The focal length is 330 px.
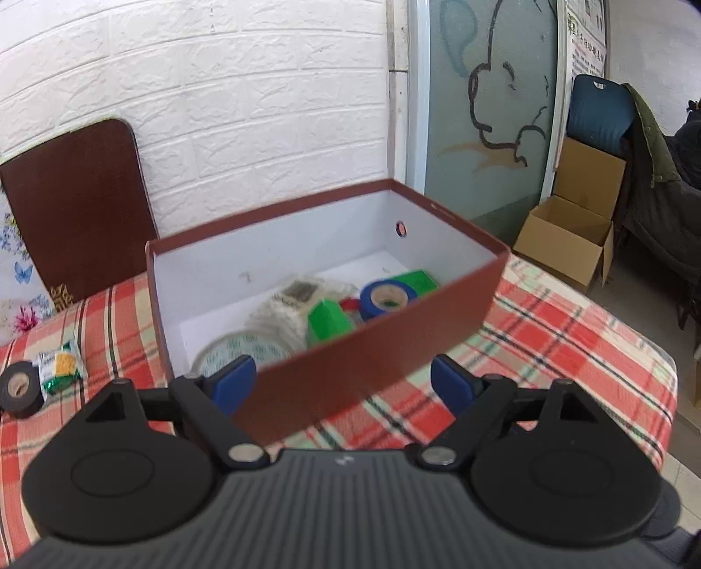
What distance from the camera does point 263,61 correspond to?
41.1 centimetres

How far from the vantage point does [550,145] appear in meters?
1.089

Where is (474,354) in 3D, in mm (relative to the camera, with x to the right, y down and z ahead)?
(130, 71, 296)

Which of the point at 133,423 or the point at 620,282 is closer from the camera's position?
the point at 133,423

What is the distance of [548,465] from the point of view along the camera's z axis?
0.159ft

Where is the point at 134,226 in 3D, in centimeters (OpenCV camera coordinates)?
(-29.5, -8.0, 39.4)

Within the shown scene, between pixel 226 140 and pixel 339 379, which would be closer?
pixel 339 379

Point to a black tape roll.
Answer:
(20,390)

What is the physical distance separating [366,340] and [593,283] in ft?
4.265

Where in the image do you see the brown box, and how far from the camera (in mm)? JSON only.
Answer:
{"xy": [285, 206], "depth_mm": 326}

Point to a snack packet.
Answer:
[59, 366]

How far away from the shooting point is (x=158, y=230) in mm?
440

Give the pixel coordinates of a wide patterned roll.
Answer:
[241,350]

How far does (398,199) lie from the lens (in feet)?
1.221

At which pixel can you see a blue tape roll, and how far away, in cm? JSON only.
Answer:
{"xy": [386, 300], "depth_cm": 31.6}

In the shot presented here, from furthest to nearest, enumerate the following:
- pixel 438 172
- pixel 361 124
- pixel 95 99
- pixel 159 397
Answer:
pixel 438 172, pixel 361 124, pixel 95 99, pixel 159 397

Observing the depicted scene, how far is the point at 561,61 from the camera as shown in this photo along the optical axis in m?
0.857

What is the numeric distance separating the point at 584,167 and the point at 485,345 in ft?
4.209

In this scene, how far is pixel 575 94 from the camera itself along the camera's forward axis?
94.8 cm

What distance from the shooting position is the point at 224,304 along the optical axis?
34.1 cm

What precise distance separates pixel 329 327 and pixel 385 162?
19.88 inches

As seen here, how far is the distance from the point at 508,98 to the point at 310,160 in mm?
699

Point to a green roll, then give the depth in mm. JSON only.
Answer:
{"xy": [329, 322], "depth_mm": 261}
